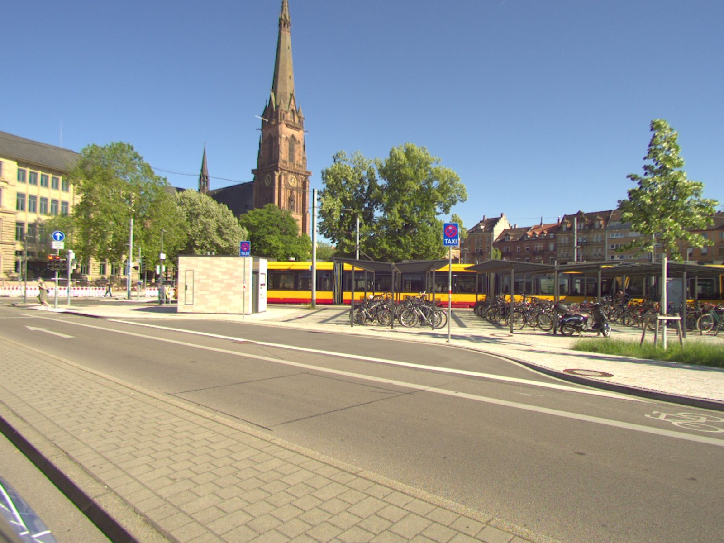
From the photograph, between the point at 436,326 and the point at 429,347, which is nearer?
the point at 429,347

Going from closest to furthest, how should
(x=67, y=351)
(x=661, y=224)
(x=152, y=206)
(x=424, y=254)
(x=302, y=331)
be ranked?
1. (x=67, y=351)
2. (x=661, y=224)
3. (x=302, y=331)
4. (x=424, y=254)
5. (x=152, y=206)

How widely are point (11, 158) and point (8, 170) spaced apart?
6.15ft

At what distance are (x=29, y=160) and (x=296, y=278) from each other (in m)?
62.7

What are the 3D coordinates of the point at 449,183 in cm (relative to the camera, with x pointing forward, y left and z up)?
(5969, -1159, 1128)

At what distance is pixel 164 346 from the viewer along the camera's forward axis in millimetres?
11029

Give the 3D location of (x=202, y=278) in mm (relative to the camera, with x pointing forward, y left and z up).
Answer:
(22363, 7901, -349)

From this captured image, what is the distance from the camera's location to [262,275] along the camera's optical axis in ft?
79.7

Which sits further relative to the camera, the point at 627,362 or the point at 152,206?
the point at 152,206

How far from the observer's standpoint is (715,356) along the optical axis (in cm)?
989

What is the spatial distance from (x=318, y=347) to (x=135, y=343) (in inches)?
186

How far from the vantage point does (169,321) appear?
19084 mm

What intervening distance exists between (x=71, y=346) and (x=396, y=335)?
873cm

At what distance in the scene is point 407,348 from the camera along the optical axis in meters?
11.2

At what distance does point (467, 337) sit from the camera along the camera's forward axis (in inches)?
571

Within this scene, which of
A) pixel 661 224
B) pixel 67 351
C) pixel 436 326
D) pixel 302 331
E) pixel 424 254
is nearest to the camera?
pixel 67 351

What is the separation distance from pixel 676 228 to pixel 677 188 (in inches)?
38.4

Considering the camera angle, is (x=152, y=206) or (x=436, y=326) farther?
(x=152, y=206)

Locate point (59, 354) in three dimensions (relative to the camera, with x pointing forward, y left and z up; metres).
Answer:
(9.29, 6.22, -1.65)

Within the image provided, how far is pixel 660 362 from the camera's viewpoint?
9.64m

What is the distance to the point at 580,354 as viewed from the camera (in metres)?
10.9

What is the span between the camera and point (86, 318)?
69.0ft

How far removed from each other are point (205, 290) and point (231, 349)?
40.6ft
